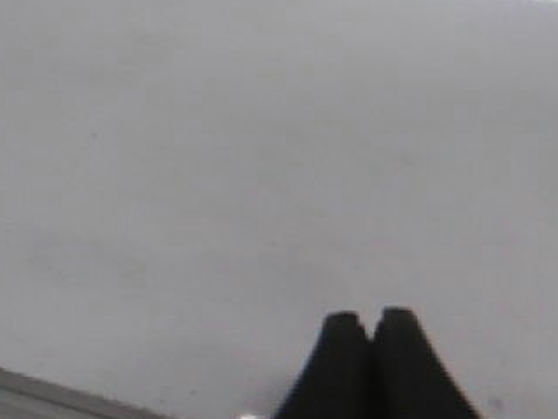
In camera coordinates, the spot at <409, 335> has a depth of 109 millimetres.
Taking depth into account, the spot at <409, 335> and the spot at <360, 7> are 77 millimetres apart.
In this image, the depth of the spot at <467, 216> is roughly 158 millimetres.
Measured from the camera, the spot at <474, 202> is 158 millimetres away.
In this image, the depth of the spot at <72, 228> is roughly 163 millimetres.
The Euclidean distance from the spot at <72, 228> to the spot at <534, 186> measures 85 millimetres.
